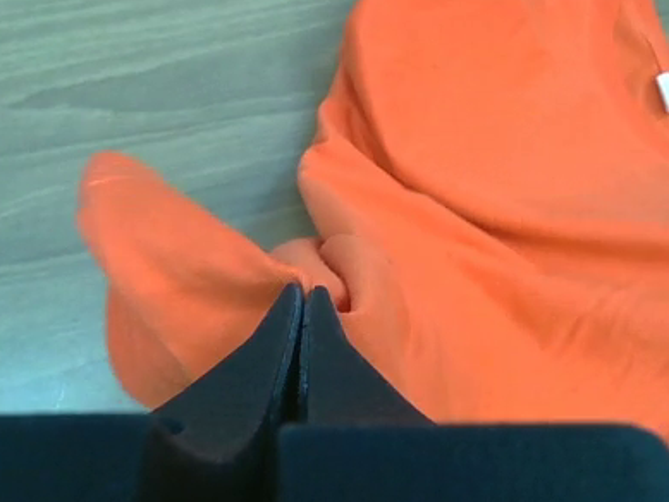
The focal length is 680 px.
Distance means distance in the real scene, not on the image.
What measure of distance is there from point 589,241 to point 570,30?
15.6cm

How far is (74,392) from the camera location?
0.33 metres

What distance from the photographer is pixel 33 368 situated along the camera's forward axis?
0.32 metres

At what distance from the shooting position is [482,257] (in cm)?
34.6

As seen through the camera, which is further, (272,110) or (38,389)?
(272,110)

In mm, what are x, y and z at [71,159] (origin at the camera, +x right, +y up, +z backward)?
(-138, 48, -351)

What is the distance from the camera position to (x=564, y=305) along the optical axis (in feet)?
1.15

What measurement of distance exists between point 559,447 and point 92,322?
0.33 meters

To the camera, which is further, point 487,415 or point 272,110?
point 272,110

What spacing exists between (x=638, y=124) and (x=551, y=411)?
0.21 meters

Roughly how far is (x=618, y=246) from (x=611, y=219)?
1.7cm

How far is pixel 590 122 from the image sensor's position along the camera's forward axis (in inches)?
16.58

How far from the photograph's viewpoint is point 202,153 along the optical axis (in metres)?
0.37

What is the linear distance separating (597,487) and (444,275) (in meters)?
0.31

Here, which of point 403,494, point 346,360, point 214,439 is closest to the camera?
point 403,494

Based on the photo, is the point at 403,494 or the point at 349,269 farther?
the point at 349,269

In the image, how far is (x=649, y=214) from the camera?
0.39m

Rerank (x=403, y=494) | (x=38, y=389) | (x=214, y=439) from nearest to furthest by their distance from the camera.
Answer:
(x=403, y=494) < (x=214, y=439) < (x=38, y=389)

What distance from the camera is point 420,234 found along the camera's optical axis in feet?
1.12

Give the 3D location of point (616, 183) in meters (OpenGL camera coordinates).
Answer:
(0.171, 0.041, -0.405)

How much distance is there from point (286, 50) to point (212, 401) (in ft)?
1.12

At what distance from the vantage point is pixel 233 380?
94mm

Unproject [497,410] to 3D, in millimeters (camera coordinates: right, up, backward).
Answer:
(79, -76, -328)
